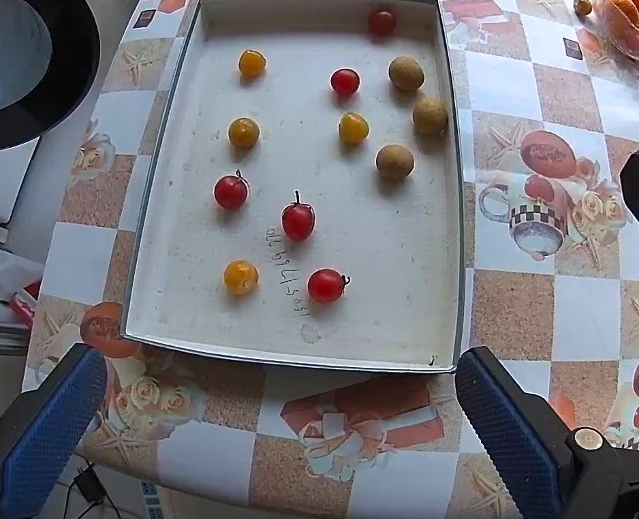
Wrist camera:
depth of the tray near (456,197) = 262 mm.
larger camera distance pixel (27,50) or pixel (44,164) = Pixel (44,164).
distance camera to pixel (294,485) = 245 mm.
measured distance pixel (78,109) to the tray near (456,197) = 1084 mm.
direct distance pixel (508,30)–pixel (139,413) = 440 mm.
pixel (139,413) depth from viewpoint = 259 mm.
pixel (381,499) distance from viewpoint = 240 mm.
